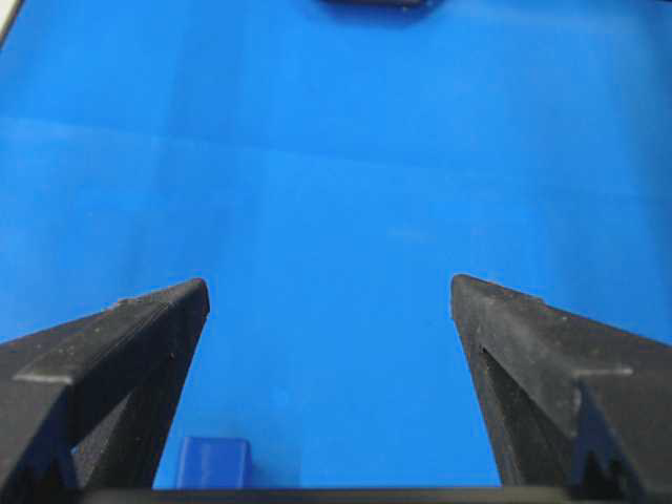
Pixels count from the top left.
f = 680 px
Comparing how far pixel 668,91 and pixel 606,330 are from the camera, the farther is pixel 668,91.
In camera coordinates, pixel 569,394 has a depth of 93 millimeters.
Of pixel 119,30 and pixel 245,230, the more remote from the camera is pixel 119,30.
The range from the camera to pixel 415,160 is 547 millimeters.
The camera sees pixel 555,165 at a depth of 553 millimeters.
